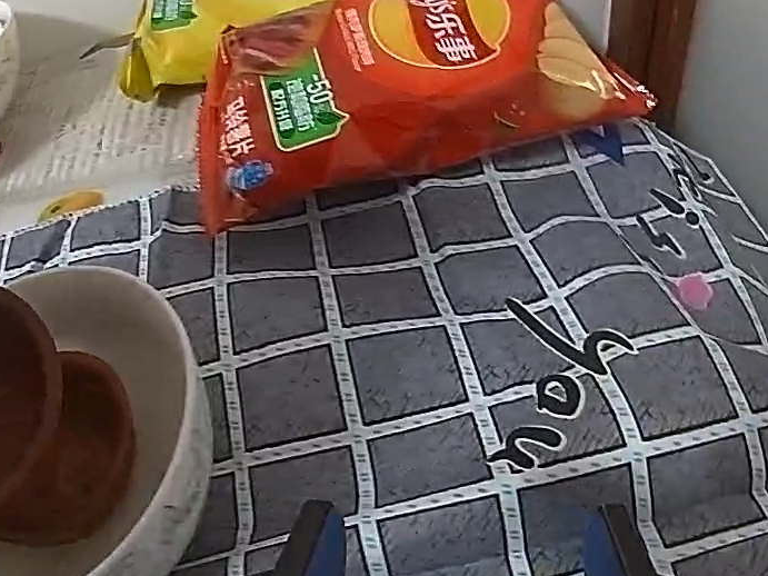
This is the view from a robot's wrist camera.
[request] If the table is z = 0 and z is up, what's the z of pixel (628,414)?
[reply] 0.019m
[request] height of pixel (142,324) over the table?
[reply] 0.045m
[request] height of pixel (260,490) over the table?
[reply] 0.000m
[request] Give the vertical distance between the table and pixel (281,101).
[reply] 0.050m
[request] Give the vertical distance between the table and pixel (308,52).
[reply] 0.058m
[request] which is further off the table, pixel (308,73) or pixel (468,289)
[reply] pixel (308,73)
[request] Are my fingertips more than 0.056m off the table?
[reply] yes
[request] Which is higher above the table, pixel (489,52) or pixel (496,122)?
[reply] pixel (489,52)
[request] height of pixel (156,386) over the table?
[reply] 0.036m
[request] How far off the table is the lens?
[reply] 0.204m
